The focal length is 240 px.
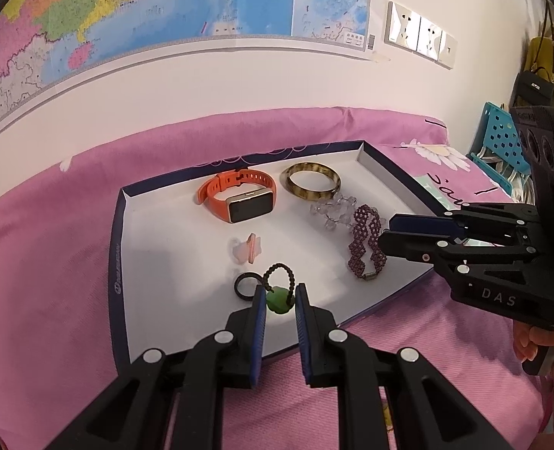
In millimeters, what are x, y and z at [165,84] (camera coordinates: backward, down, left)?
(-233, -178, 140)

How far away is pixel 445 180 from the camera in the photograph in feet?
0.960

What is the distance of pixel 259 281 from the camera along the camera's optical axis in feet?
0.549

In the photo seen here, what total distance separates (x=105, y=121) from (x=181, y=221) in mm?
191

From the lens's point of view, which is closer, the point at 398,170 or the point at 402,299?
the point at 402,299

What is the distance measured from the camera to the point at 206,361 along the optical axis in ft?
0.212

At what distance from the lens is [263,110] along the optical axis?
312mm

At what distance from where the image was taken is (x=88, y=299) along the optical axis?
141 mm

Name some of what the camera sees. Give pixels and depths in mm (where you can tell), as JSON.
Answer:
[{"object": "pink flower ring", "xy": [246, 248]}, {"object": "black ring", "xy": [236, 284]}, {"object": "orange smartwatch", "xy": [239, 199], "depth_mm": 193}, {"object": "teal stool", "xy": [503, 137]}, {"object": "amber bangle", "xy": [307, 194]}, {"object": "white tray", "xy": [170, 252], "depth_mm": 180}]

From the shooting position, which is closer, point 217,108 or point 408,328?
point 408,328

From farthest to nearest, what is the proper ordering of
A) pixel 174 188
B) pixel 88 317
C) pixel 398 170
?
pixel 398 170 > pixel 174 188 > pixel 88 317

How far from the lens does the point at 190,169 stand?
0.719 feet

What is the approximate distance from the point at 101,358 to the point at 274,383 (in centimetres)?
12.4

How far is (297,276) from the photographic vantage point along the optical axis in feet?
0.567

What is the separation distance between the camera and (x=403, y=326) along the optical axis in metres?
0.145

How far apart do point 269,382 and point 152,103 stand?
32.1 centimetres

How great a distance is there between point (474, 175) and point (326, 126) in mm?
311

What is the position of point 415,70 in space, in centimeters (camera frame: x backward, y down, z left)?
(-34.2, -32.0, -28.2)
